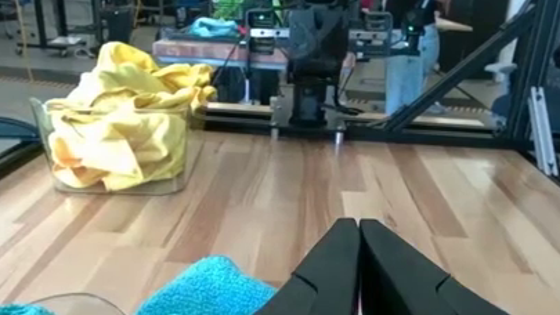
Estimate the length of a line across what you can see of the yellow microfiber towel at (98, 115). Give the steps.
Real size ≈ 15.8 cm
Edges: (48, 102), (186, 138)
Size in the image = √((186 - 48)² + (138 - 102)²) = 143 px
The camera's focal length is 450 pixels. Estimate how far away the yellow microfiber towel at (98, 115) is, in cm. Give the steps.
Distance from the camera = focal length · real size / size in the image = 450 · 15.8 / 143 = 49.7 cm
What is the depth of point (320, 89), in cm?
73.1
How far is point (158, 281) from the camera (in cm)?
38.0
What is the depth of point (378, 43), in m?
0.573
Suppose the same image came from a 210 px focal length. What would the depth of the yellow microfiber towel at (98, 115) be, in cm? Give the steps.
Distance from the camera = focal length · real size / size in the image = 210 · 15.8 / 143 = 23.2 cm
